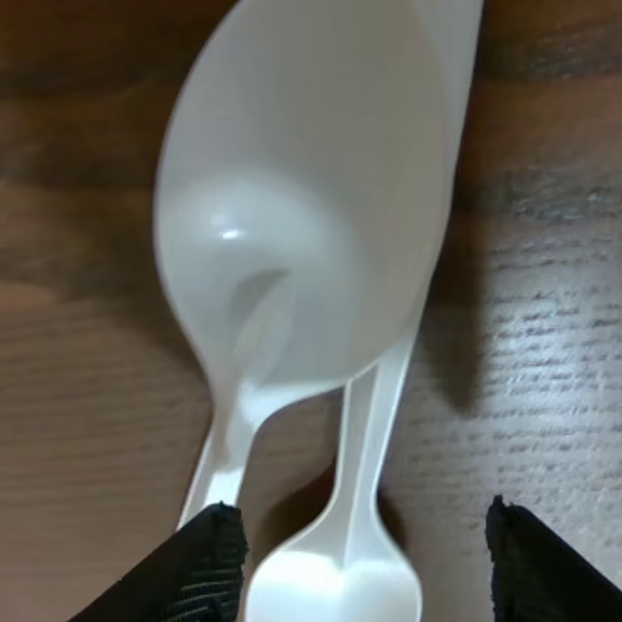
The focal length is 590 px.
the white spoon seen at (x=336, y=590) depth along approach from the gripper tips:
0.6 inches
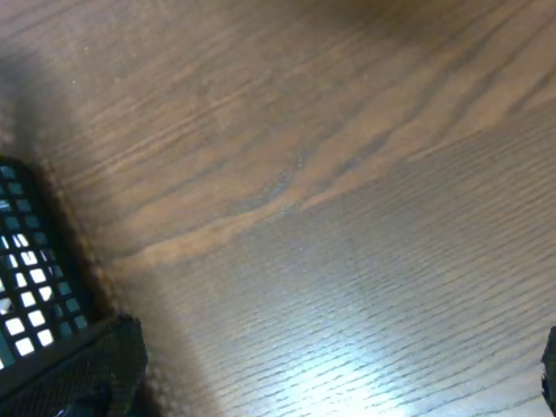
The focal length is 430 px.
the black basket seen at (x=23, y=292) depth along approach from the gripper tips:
4.8 inches
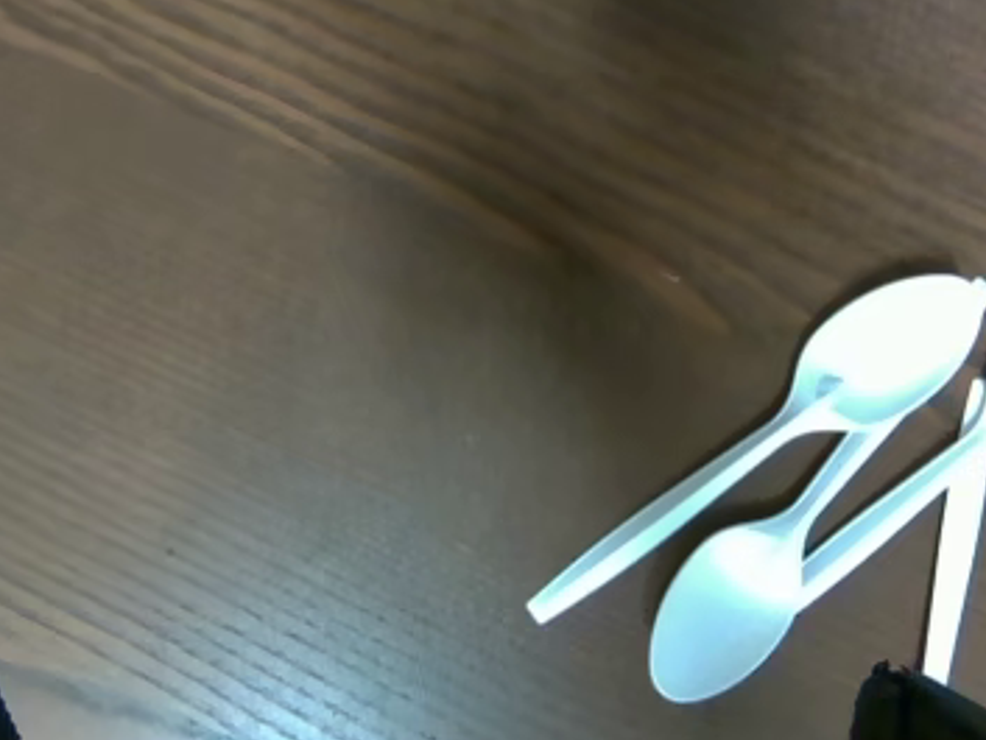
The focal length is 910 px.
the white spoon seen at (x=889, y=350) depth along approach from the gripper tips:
7.7 inches
